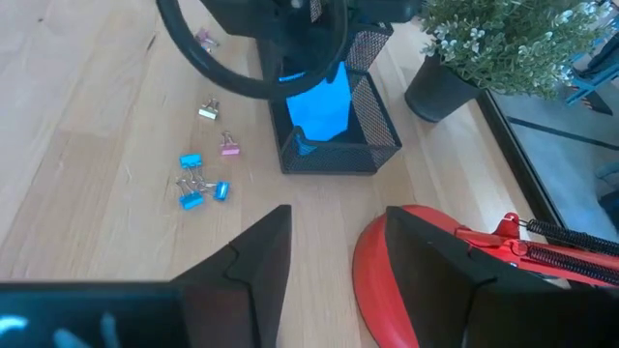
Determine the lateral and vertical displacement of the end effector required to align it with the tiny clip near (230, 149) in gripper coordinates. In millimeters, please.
To line the gripper up with the tiny clip near (230, 149) in its own frame, it should move 79 mm to the left and 24 mm down.
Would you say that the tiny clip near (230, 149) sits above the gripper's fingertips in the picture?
Yes.
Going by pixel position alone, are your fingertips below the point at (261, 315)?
No.
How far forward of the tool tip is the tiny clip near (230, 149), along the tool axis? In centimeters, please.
17.7 cm or so.
